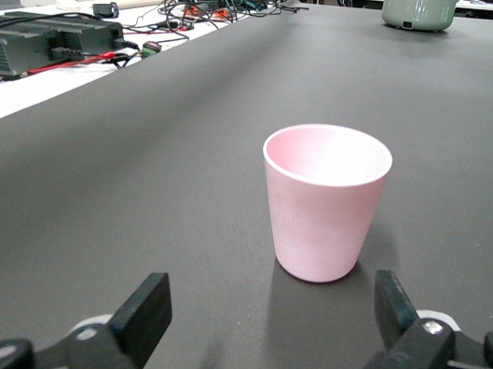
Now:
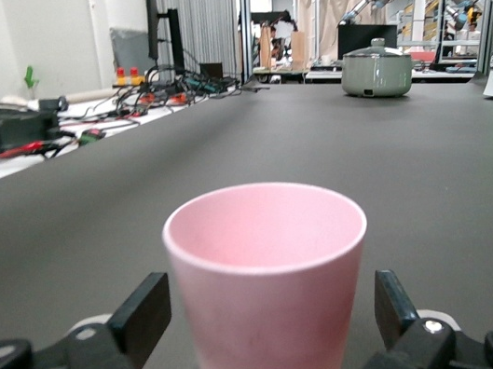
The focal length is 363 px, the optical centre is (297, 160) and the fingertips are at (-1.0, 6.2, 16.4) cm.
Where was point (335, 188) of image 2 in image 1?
[368, 128]
